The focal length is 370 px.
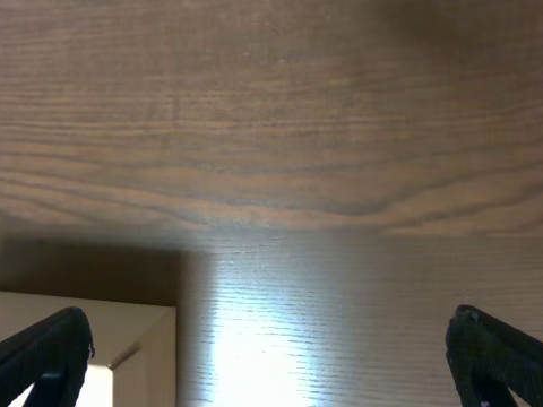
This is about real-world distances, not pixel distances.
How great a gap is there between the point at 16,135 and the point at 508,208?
1.358ft

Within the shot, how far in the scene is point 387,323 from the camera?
29.0 centimetres

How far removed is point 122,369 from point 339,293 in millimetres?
165

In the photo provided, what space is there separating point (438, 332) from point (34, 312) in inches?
12.68

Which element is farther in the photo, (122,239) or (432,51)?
(122,239)

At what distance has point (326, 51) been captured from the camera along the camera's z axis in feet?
0.92

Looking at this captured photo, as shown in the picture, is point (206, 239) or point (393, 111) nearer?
point (393, 111)

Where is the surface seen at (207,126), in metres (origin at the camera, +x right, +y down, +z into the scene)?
(-0.052, -0.063, 0.300)

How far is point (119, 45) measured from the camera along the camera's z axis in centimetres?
30.5

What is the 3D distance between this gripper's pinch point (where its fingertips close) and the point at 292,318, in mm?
215

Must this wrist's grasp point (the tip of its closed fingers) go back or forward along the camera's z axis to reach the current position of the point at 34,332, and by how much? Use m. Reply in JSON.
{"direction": "back", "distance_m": 0.017}

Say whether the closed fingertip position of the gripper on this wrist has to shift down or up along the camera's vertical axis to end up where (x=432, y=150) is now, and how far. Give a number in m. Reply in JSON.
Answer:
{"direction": "up", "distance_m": 0.074}

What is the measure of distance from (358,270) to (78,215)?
0.804 ft

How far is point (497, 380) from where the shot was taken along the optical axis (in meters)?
0.08

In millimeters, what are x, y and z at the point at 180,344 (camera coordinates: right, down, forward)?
(-79, 122, 317)

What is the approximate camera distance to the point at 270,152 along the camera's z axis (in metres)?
0.29

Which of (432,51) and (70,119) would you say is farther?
(70,119)

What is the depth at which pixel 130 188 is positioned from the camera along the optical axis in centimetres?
31.3

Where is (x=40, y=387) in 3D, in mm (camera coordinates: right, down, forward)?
(-51, 41, 80)

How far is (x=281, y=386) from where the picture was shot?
1.005ft

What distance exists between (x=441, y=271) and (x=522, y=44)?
0.17m

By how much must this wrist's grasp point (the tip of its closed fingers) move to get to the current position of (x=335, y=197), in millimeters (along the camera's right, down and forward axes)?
(52, -39, 194)

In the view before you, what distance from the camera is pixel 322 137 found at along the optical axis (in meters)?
0.29

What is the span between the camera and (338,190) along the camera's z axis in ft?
0.94

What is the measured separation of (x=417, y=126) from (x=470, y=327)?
219mm
